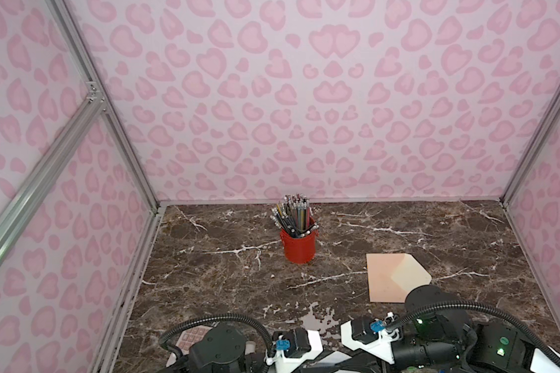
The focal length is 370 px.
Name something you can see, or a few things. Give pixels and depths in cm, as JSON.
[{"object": "red pencil cup", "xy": [297, 253], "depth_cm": 108.6}]
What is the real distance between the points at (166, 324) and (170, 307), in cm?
5.0
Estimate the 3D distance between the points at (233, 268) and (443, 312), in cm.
71.0
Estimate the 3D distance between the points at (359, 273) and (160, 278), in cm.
56.5
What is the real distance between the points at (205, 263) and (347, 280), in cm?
41.2
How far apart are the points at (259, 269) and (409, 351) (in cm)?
59.7
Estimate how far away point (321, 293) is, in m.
1.014
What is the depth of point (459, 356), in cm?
50.8
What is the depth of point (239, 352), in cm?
48.0
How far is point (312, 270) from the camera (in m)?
1.063
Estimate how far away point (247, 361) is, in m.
0.547
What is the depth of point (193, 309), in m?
0.988
